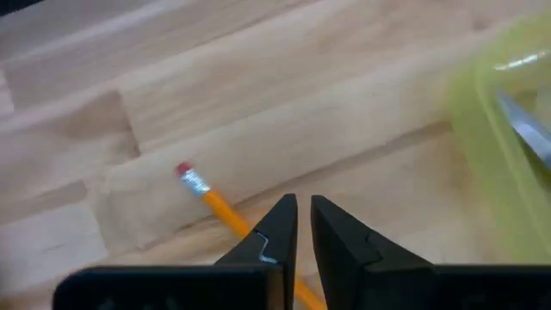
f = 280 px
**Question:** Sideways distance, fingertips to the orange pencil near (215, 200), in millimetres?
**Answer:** left by 42

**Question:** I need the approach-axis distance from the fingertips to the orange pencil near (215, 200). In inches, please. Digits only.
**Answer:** 1.2

